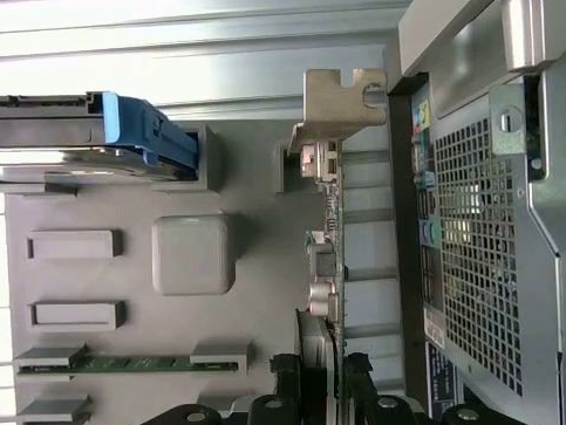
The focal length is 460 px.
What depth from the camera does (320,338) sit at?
148mm

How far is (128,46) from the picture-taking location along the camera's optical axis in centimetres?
31.4

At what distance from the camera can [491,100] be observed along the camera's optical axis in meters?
0.16

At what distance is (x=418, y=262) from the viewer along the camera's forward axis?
0.29 meters

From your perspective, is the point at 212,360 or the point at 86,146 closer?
the point at 86,146

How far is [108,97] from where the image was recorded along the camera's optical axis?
0.15 m

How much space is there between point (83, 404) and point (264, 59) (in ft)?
0.85

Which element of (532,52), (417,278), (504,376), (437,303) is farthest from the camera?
(417,278)

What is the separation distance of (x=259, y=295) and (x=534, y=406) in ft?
0.60

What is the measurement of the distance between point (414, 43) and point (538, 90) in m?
0.09

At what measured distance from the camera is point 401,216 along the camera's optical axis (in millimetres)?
292

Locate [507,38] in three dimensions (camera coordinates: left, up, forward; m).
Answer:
(-0.076, 0.059, 0.155)

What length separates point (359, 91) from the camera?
0.13m

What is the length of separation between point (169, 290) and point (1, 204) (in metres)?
0.21

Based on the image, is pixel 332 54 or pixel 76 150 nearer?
pixel 76 150

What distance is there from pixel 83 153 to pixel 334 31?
205 mm

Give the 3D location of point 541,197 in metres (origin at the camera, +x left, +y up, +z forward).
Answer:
(-0.091, 0.005, 0.157)

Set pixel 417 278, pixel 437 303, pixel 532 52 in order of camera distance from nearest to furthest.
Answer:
pixel 532 52 < pixel 437 303 < pixel 417 278

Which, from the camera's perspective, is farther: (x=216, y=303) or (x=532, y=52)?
(x=216, y=303)

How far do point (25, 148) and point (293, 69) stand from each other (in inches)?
7.62

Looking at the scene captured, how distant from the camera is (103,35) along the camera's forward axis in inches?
12.36

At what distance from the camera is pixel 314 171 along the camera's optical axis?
0.16 metres

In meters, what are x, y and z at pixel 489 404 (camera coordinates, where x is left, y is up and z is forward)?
(-0.095, -0.088, 0.203)
